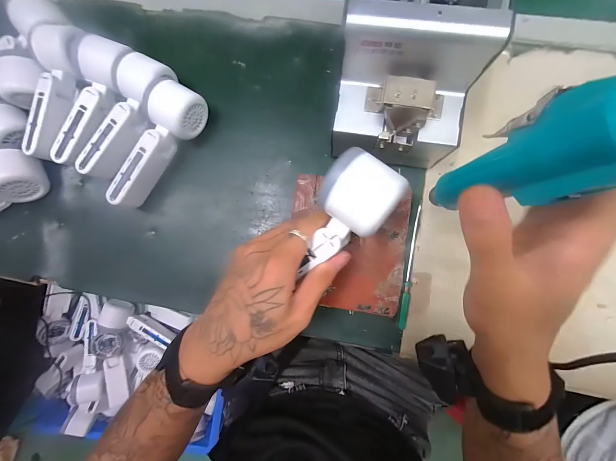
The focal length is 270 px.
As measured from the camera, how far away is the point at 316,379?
42.2cm

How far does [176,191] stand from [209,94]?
0.135 meters

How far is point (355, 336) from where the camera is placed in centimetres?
33.4

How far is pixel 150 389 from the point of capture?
0.821ft

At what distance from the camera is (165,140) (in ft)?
1.101

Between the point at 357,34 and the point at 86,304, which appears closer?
the point at 357,34

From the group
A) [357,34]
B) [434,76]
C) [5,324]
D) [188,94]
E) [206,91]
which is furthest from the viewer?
[5,324]

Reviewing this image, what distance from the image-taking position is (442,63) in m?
0.257

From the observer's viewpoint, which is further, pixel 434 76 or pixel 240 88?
pixel 240 88

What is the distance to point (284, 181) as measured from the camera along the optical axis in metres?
0.356

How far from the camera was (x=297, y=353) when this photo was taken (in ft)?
1.493

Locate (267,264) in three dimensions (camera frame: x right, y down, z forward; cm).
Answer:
(-3.1, 2.6, 20.5)

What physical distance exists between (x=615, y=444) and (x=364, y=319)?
0.426 m

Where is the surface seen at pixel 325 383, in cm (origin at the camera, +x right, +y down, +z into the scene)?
(2.7, 23.6, 41.9)

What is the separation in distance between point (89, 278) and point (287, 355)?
1.005 ft

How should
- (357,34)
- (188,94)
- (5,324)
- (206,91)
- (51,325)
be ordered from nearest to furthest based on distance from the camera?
(357,34)
(188,94)
(206,91)
(5,324)
(51,325)

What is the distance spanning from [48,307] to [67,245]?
0.331 meters

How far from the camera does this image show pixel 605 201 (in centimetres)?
14.3

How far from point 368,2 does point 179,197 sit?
29.8cm

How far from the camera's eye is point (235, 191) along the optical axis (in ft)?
1.174

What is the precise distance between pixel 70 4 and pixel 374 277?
0.545 m

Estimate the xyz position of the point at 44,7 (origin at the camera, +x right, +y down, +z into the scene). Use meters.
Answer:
(-0.350, -0.297, 0.362)
